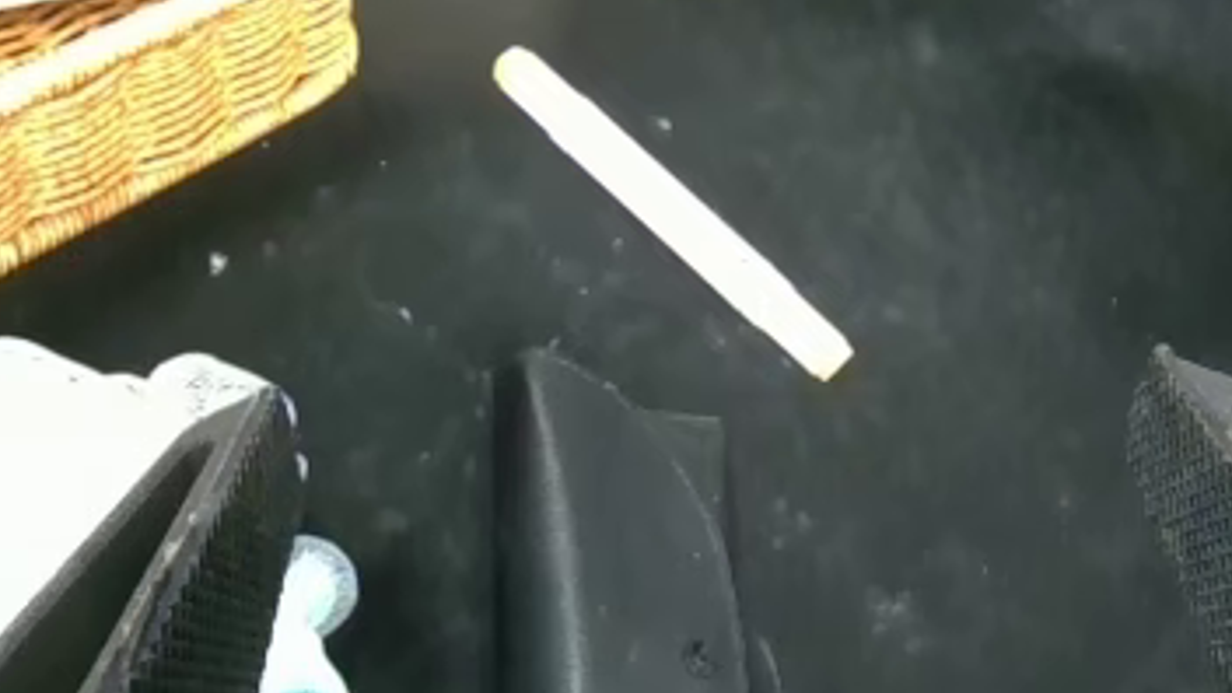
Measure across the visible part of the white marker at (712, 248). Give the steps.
Real span ≈ 15.7 cm
Edge pixels: (501, 54), (841, 367)
Span in pixels = √((841 - 501)² + (367 - 54)²) = 462 px
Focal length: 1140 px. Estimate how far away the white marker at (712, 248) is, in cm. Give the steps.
Depth = focal length × real span / span in pixels = 1140 × 15.7 / 462 = 38.7 cm
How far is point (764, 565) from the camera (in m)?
0.34
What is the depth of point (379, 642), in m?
0.30
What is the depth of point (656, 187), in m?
0.38
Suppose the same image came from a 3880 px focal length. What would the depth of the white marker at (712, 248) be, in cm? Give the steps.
Depth = focal length × real span / span in pixels = 3880 × 15.7 / 462 = 131.9 cm
